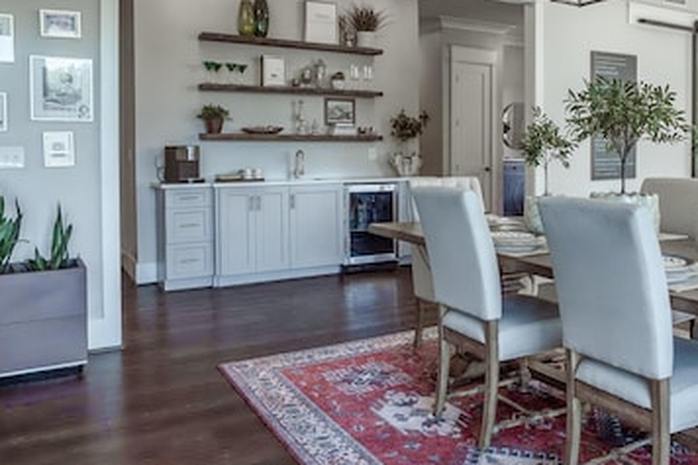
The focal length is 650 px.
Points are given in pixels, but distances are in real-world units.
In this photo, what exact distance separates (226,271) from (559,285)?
3930 millimetres

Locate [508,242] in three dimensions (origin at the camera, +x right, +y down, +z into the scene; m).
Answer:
(0.68, 0.04, 2.68)

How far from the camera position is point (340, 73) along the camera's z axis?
625 cm

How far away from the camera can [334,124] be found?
6.34 metres

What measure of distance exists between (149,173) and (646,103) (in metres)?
4.56

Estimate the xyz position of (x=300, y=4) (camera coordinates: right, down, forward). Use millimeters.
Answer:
(-442, -2152, 6091)

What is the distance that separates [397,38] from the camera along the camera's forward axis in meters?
6.48

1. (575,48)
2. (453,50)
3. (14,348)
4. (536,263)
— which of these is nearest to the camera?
(536,263)

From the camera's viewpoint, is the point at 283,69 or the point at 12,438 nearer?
the point at 12,438

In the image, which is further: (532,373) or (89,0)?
(89,0)

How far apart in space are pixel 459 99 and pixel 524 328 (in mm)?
6188

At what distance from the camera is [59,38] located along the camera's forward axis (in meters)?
3.69

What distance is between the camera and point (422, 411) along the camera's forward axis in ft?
9.31

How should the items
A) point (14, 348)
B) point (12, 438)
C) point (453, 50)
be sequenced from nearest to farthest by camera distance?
point (12, 438) < point (14, 348) < point (453, 50)

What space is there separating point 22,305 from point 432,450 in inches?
83.7

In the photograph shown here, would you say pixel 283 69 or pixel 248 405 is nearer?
pixel 248 405

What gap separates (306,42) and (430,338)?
325 centimetres

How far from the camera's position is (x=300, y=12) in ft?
20.0

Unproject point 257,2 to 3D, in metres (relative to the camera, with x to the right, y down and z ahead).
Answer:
(-0.80, -2.05, 5.80)

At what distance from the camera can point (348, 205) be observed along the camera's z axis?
593cm

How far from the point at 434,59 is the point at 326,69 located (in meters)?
2.47

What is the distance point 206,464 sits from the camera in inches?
99.7

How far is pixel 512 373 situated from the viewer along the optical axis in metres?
3.17
